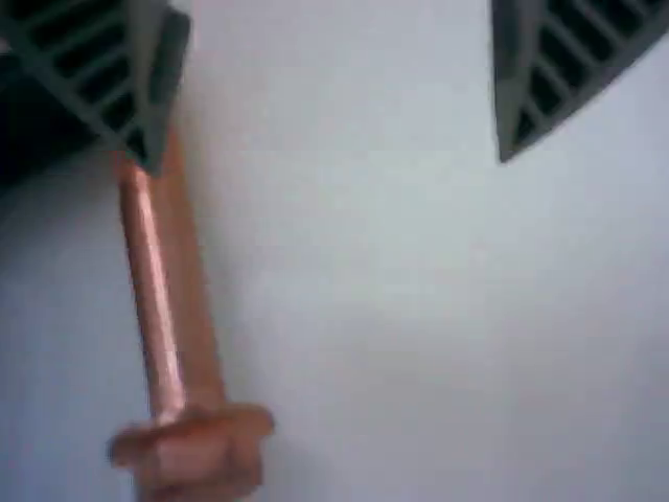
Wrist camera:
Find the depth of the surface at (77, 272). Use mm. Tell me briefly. Depth: 179 millimeters.
